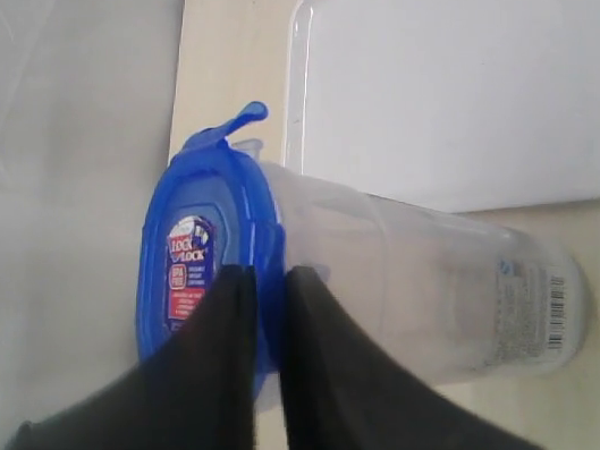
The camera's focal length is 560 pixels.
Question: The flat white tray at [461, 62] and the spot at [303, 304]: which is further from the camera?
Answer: flat white tray at [461, 62]

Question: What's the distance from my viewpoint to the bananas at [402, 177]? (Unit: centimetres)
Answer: No bananas in view

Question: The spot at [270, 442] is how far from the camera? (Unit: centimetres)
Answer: 42.3

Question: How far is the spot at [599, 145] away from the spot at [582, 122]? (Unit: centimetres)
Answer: 1.4

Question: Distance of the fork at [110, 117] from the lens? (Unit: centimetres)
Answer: Not visible

